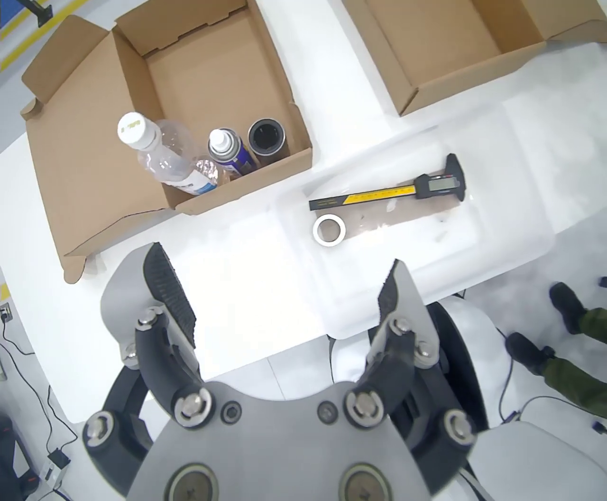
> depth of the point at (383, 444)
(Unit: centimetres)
Looks like 5.3 cm.
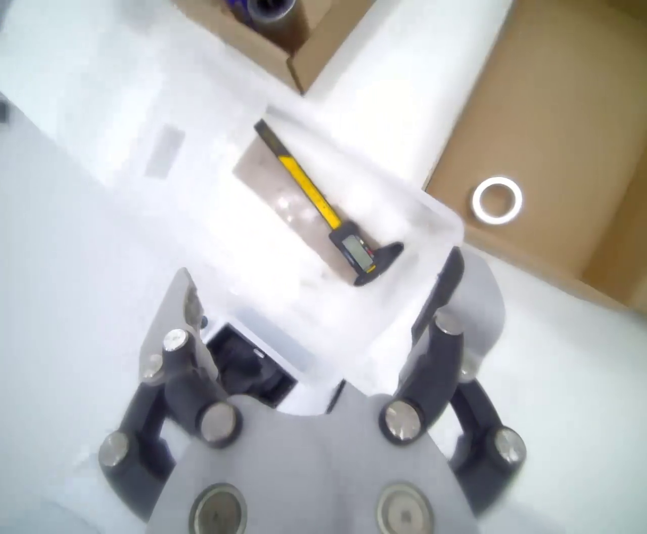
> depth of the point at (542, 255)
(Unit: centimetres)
Looks like 25.6 cm.
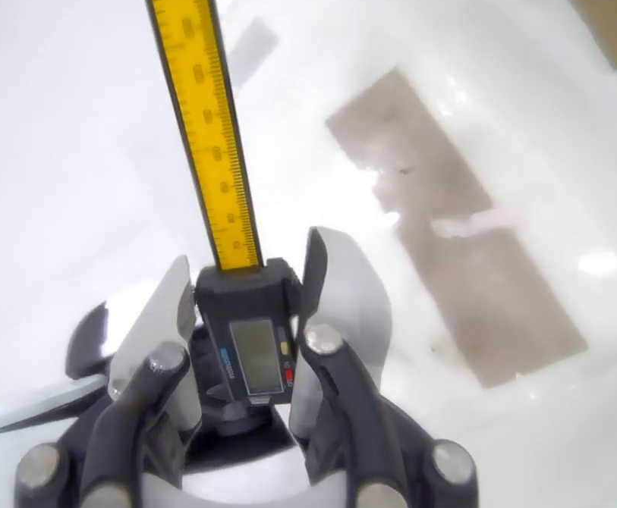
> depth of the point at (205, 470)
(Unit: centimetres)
Looks like 74.6 cm.
